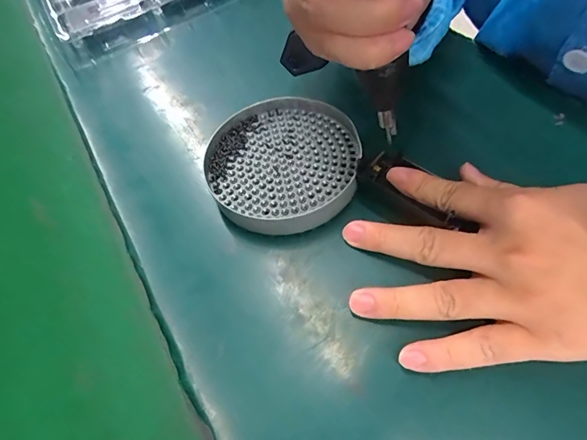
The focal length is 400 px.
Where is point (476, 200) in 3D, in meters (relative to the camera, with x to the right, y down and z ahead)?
(0.105, -0.011, 0.227)

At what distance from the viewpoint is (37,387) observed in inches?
9.67

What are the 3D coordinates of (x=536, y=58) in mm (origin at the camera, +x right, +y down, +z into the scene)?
(188, -125, 306)

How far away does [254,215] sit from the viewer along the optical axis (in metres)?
0.272

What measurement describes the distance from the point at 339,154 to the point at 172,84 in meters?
0.197

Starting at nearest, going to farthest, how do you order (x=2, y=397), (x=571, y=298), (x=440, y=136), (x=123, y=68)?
1. (x=571, y=298)
2. (x=2, y=397)
3. (x=440, y=136)
4. (x=123, y=68)

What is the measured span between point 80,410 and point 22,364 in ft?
0.191

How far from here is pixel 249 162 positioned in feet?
0.976

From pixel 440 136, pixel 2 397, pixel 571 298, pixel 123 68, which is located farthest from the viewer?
pixel 123 68

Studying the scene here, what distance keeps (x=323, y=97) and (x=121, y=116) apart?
0.607 ft

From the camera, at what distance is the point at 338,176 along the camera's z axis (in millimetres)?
280

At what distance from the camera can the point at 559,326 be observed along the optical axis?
0.633 feet

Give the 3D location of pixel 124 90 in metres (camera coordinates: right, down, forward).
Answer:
(-0.165, -0.127, 0.386)

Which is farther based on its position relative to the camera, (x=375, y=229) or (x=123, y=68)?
(x=123, y=68)

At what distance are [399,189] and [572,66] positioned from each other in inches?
6.13

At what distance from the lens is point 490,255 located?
21.0cm

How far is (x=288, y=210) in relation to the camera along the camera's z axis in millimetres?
270

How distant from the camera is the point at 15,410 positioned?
0.238 metres

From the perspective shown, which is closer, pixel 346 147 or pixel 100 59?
pixel 346 147

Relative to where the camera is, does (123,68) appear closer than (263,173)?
No

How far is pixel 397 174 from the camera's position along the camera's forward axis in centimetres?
26.9

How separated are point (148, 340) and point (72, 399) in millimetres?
53

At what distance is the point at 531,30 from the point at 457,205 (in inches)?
6.02
